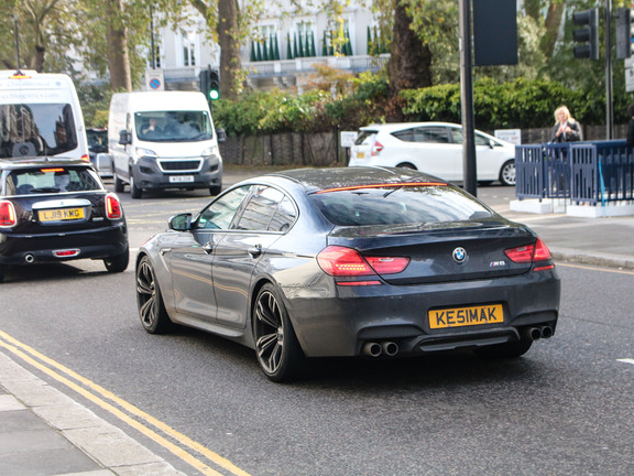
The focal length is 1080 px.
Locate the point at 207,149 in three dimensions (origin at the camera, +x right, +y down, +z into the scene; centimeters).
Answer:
(-290, -235, 2865)

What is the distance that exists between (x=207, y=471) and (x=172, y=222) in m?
3.59

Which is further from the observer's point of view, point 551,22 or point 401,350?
point 551,22

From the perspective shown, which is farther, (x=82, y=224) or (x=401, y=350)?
(x=82, y=224)

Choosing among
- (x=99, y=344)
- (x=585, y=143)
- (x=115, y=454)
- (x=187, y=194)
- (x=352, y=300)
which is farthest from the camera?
(x=187, y=194)

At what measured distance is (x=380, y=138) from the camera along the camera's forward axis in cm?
2731

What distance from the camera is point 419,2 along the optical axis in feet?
109

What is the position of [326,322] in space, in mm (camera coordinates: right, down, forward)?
(56, 504, 6465)

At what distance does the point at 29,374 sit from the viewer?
287 inches

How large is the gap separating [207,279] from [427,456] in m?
3.09

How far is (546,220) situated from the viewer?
17.5 meters

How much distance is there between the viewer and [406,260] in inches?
255

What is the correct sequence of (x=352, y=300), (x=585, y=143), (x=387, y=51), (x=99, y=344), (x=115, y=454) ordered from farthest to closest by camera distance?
(x=387, y=51) > (x=585, y=143) > (x=99, y=344) > (x=352, y=300) > (x=115, y=454)

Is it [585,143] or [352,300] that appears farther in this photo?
[585,143]

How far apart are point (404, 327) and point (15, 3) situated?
4587cm

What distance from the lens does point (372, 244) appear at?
6453mm

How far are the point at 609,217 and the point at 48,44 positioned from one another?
5283 cm

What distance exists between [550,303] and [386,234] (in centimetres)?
116

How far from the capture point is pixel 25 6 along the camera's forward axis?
52.1 meters

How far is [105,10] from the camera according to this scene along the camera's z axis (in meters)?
45.1

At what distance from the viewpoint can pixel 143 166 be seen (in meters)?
28.2

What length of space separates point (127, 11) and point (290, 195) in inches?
1544

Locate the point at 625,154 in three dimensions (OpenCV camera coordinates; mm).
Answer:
(5108, -1375, 17798)
